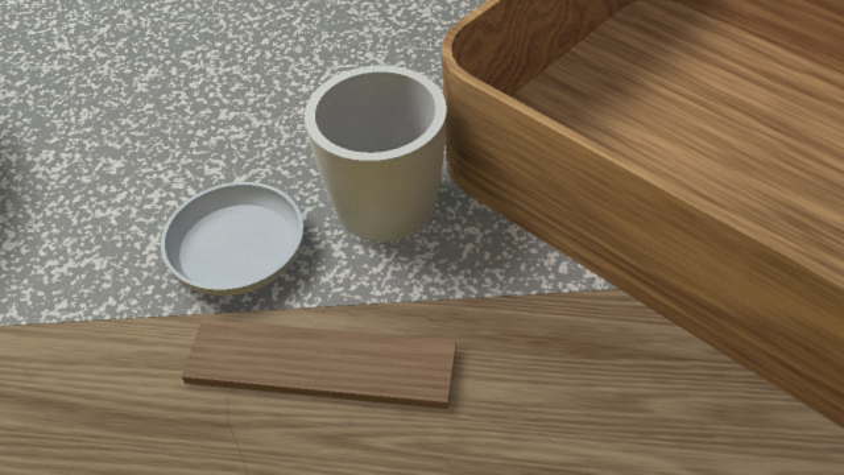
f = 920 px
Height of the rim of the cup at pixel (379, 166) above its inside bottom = 4.4 cm
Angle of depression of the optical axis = 49 deg
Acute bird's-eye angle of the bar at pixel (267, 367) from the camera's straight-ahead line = 79 deg
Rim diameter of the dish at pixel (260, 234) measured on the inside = 5.2 cm
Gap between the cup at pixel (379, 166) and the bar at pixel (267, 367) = 4.6 cm
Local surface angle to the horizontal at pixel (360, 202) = 83 deg
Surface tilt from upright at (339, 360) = 90 deg
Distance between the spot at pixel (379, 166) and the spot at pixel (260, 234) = 6.9 cm
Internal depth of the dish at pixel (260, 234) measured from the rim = 0.8 cm
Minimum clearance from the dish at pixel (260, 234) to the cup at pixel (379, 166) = 1.3 cm
